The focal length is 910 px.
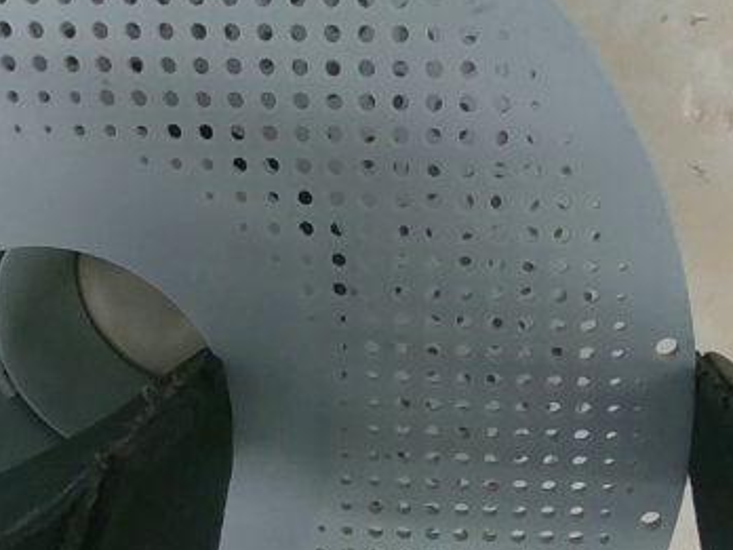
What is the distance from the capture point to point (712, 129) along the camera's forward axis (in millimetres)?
181

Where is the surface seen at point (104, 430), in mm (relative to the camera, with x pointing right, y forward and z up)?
(-31, 113, -19)

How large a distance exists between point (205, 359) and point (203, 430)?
0.01 metres

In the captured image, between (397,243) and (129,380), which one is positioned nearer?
(397,243)

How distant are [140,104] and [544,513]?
0.09m

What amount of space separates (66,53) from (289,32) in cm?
3.1

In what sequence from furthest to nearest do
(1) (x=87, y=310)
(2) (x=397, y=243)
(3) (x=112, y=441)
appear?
(1) (x=87, y=310) > (2) (x=397, y=243) > (3) (x=112, y=441)

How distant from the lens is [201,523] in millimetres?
126

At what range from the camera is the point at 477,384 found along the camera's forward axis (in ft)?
0.45

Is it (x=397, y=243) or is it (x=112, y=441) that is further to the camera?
(x=397, y=243)

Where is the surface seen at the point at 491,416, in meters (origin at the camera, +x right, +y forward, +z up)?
(0.019, 0.137, -0.021)

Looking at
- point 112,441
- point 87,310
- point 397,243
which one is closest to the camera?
point 112,441

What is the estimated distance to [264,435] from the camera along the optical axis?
144 millimetres

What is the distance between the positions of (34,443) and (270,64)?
0.08 metres

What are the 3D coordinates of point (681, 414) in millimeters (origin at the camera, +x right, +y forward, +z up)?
(47, 132, -21)

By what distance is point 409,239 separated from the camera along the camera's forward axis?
130 mm

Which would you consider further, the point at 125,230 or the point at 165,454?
the point at 125,230

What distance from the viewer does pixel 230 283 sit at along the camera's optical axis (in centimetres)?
13.6

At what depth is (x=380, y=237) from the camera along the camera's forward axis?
0.13 meters

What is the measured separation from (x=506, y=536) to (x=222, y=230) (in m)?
0.07

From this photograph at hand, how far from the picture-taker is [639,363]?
0.429 ft

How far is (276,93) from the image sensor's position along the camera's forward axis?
12.6 cm
